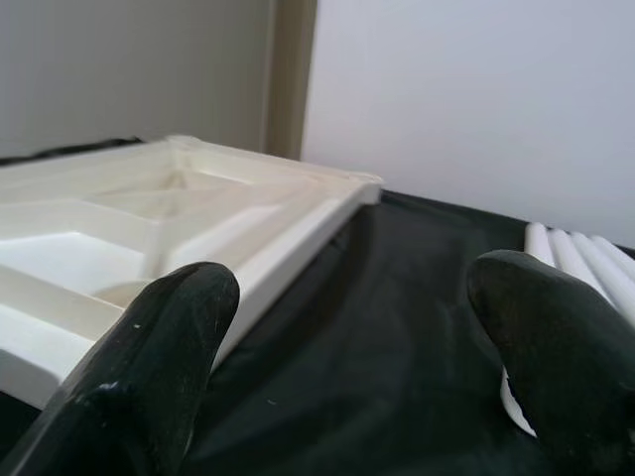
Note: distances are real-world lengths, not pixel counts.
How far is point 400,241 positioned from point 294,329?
0.233m

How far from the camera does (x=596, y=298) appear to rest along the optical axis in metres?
0.069

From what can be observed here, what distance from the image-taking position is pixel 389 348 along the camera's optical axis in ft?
0.862

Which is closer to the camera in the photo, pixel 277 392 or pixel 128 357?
pixel 128 357

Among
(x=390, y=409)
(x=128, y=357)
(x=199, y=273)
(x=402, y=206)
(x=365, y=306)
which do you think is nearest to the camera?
(x=128, y=357)

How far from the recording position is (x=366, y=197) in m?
0.591

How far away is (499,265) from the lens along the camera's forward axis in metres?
0.088

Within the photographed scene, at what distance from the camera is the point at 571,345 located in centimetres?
6.5

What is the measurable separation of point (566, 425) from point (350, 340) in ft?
0.669

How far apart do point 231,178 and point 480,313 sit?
57.1 cm

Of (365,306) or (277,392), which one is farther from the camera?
(365,306)

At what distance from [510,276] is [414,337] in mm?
208

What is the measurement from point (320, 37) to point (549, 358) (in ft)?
2.161

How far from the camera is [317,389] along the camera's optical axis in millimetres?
217

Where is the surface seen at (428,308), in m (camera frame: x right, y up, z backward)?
(0.089, -0.062, -0.322)

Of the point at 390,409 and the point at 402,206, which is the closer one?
the point at 390,409

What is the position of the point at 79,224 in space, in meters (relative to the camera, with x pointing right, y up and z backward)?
(-0.218, 0.006, -0.366)

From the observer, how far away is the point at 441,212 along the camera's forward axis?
604 mm

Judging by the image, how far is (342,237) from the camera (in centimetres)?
44.5

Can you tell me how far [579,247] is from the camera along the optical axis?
49.4cm

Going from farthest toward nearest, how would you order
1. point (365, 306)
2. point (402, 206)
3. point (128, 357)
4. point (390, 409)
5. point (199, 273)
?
point (402, 206), point (365, 306), point (390, 409), point (199, 273), point (128, 357)

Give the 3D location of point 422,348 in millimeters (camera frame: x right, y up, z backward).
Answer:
(70, -78, -267)

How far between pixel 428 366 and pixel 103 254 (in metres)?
0.266
